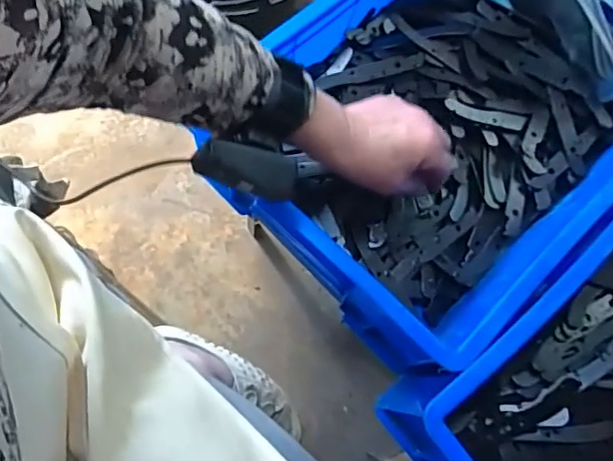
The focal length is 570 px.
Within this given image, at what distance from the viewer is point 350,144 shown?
16.95 inches

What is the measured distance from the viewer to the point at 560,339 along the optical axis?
0.52 metres

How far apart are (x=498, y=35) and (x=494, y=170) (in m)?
0.14

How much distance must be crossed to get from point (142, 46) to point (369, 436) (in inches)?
40.71

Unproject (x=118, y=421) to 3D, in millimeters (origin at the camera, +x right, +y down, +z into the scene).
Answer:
(-114, 114, 337)

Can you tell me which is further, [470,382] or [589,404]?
[589,404]

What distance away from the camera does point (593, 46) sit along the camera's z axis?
566 millimetres

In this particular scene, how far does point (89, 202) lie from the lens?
125.0 cm

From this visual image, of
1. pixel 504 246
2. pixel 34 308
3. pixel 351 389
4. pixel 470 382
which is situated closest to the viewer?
pixel 34 308

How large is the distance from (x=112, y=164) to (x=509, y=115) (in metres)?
0.93

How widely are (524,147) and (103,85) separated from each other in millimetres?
431

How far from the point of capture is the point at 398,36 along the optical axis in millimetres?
585

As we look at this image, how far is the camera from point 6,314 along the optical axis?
31.2 centimetres

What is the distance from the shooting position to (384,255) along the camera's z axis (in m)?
0.56

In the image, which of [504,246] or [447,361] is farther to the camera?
[504,246]

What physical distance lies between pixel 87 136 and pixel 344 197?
89.9 centimetres

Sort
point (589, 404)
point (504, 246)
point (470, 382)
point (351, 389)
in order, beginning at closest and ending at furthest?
1. point (470, 382)
2. point (589, 404)
3. point (504, 246)
4. point (351, 389)

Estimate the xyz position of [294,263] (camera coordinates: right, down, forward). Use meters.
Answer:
(-0.032, 0.069, 1.235)

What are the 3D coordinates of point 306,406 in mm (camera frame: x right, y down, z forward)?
(-7, 360, 1203)

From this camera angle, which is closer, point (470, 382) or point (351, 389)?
point (470, 382)

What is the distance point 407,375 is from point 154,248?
0.81 m

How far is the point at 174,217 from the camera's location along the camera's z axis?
123.9cm

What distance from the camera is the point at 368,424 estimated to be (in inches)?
46.42
